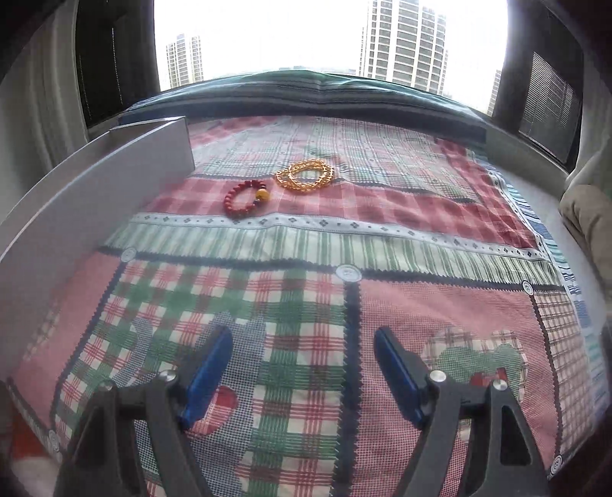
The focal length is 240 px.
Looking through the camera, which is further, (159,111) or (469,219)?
(159,111)

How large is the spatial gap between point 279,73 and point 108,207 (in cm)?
53.9

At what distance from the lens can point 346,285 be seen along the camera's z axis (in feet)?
0.644

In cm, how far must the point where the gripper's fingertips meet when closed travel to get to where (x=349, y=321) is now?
5.7

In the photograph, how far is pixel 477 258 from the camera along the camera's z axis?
0.740ft

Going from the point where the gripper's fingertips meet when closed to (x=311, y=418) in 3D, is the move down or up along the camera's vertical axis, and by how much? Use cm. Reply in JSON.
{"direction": "down", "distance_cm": 6.3}

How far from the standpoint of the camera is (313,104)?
1.671 ft

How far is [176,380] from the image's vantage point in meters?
0.067

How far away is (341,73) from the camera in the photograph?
1.808ft

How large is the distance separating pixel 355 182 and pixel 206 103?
1.730 ft

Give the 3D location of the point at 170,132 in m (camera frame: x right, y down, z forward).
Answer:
(-0.197, -0.197, 0.271)

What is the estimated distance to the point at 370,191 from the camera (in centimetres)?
30.3

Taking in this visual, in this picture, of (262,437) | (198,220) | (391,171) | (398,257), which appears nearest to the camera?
(262,437)

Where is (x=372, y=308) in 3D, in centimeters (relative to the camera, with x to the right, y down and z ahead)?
(5.6, 3.6, 18.1)

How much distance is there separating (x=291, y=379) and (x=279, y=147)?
1.312ft

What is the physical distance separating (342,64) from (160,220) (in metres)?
0.721

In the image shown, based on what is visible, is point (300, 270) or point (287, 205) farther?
point (287, 205)

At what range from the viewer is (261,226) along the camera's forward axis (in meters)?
0.248

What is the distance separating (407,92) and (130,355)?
0.789 m

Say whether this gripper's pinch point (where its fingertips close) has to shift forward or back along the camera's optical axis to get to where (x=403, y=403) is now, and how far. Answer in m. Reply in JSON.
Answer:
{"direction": "back", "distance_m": 0.056}

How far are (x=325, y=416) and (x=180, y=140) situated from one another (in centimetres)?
39.4

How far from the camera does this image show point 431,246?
232mm

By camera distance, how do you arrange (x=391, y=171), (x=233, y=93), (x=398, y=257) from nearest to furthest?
(x=398, y=257) < (x=391, y=171) < (x=233, y=93)

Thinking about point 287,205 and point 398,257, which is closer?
point 398,257

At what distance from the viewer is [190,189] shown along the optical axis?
11.97 inches

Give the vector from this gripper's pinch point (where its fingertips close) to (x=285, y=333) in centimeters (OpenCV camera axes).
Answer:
(-1.3, 1.5, 3.8)

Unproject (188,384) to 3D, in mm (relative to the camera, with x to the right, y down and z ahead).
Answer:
(-39, 42, 67)
